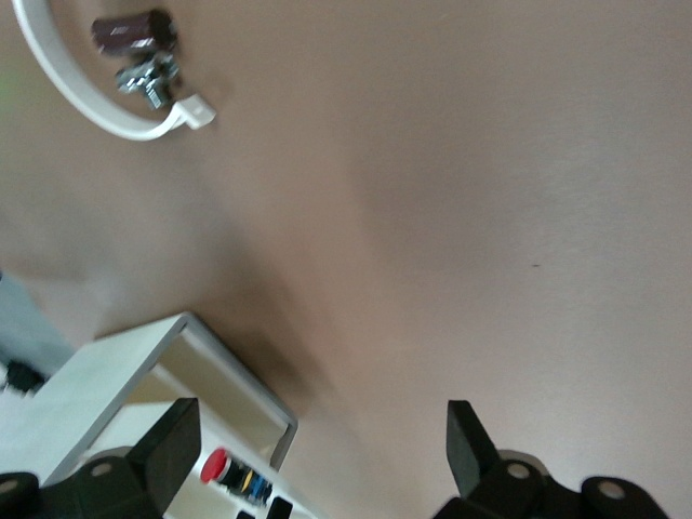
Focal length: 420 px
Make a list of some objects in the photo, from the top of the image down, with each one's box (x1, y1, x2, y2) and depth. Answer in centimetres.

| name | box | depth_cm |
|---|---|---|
| white curved plastic strip | [13, 0, 215, 141] | 35.4 |
| dark brown cylinder | [92, 9, 176, 56] | 31.0 |
| shiny metal fitting | [116, 52, 179, 110] | 34.3 |

